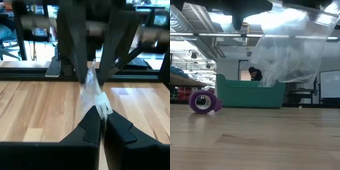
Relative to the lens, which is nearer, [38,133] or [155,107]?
[38,133]

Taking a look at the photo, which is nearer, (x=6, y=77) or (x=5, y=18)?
(x=6, y=77)

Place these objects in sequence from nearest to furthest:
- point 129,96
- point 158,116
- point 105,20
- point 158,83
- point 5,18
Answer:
point 105,20, point 158,116, point 129,96, point 158,83, point 5,18

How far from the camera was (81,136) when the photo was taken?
62 mm

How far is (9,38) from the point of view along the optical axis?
80.58 inches

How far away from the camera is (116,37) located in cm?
15.0

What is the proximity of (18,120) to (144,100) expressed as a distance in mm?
380

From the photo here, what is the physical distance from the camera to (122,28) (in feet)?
0.503

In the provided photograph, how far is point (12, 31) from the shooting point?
205.5 cm

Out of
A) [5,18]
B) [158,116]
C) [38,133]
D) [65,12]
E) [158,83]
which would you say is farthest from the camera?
[5,18]

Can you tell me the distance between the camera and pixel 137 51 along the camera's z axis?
0.639 ft

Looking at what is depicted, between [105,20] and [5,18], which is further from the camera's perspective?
[5,18]

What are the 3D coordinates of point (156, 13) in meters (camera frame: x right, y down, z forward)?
(0.077, -0.077, 0.164)

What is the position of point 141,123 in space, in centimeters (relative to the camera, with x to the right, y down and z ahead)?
(14.9, 10.2, 40.7)

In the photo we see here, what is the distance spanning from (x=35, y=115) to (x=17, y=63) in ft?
1.120

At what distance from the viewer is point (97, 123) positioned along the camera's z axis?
0.248ft

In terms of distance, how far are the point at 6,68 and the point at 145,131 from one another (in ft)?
1.812

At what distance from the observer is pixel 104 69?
0.133 meters

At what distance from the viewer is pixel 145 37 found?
0.181 metres

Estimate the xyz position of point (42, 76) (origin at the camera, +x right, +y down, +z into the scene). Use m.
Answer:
(-0.158, -0.032, 0.560)

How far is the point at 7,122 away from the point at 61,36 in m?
0.322
